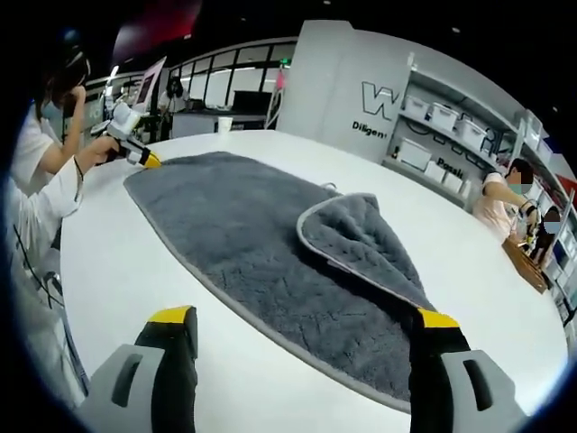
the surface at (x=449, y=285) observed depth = 24.4 cm
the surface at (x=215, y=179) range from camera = 36.0 cm
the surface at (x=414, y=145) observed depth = 176.0 cm
